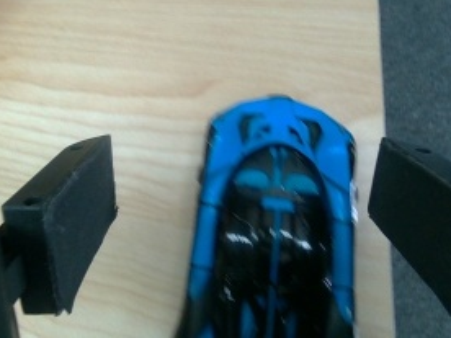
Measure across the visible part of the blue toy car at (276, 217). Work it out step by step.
True span ≈ 6.2 cm
Edge pixels: (196, 216), (355, 218)
Span in the image = √((355 − 196)² + (218 − 216)²) = 159 px
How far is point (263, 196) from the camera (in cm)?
14.0
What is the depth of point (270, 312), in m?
0.123
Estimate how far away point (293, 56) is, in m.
0.208
